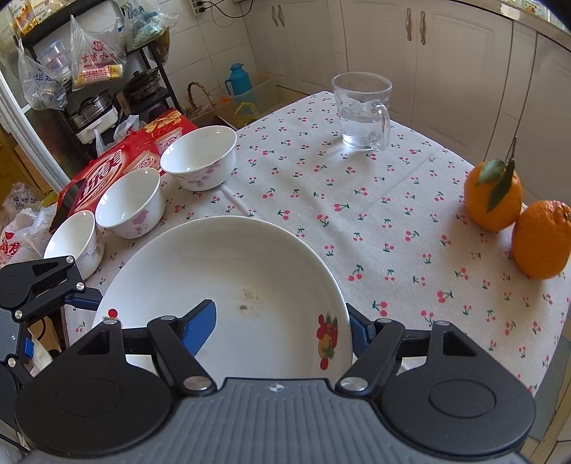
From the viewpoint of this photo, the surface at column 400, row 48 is 0.766 meters away.
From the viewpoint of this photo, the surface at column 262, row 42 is 1.384 meters away.
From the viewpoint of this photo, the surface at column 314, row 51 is 1.146 meters away.
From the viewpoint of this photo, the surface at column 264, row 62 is 1.544 meters away.
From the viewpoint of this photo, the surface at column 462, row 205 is 0.271 meters away.
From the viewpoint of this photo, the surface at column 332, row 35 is 0.975 meters away.
